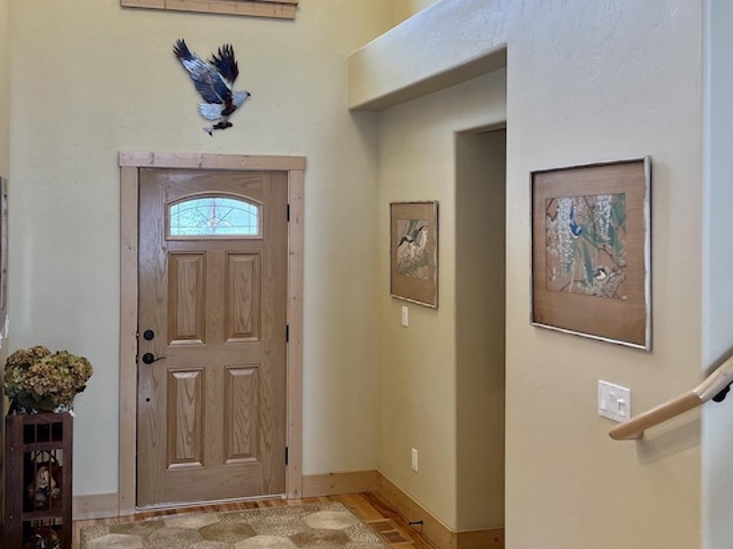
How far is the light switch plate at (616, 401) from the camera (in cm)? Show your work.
Endpoints: (615, 384), (616, 423)
Actual size: about 12.5 cm
Apparent size = sqrt((616 - 615)^2 + (423 - 384)^2) = 39 px
Focal length: about 800 px
Depth = focal length * actual size / apparent size = 800 * 12.5 / 39 = 256.4 cm
